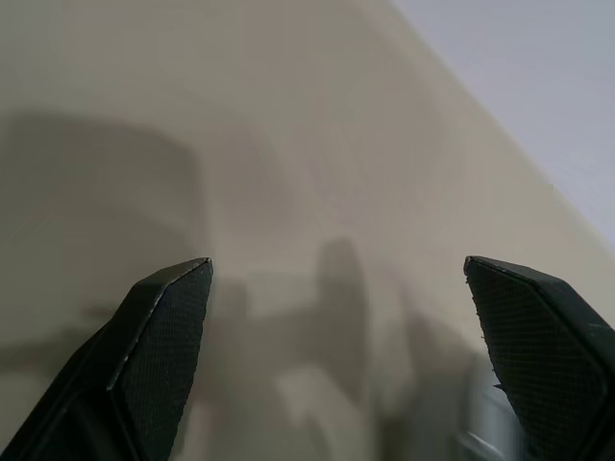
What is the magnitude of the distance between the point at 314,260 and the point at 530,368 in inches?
2.94

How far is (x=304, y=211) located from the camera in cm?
13.6

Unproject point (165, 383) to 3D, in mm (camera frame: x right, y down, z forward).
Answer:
(-27, 29, 71)

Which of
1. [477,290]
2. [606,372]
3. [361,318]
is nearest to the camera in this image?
[606,372]

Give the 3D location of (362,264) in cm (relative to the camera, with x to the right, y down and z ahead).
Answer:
(2.1, 1.2, 13.9)

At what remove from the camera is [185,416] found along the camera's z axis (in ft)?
0.299

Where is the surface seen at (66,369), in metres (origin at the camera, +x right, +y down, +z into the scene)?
(-0.039, 0.023, 0.060)

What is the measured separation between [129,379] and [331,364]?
2.97 inches

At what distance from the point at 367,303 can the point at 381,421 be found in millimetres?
39

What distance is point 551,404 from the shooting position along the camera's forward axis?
2.65 inches

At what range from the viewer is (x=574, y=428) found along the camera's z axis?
0.205 feet

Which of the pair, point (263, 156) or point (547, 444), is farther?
point (263, 156)

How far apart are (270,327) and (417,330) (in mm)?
56

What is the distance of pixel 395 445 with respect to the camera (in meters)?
0.119

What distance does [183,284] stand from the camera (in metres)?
0.082

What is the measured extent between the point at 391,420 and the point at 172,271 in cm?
8.8

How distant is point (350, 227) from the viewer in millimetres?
142

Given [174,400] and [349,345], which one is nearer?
[174,400]

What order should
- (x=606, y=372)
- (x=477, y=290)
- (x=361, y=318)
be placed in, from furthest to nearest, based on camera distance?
(x=361, y=318) > (x=477, y=290) > (x=606, y=372)

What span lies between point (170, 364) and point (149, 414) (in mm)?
10

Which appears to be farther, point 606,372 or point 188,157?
point 188,157

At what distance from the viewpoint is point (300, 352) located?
0.118 m

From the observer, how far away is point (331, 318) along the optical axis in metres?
0.128
